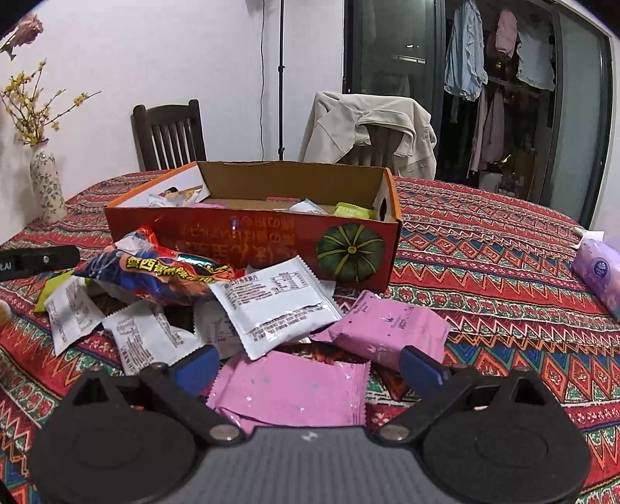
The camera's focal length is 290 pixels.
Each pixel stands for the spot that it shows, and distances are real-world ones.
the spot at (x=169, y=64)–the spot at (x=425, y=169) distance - 1130 millimeters
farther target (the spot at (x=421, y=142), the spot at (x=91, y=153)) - the spot at (x=421, y=142)
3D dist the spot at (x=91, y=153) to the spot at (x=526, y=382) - 987 millimeters
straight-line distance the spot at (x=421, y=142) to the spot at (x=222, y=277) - 1082 millimeters
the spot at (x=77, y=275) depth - 185 millimeters
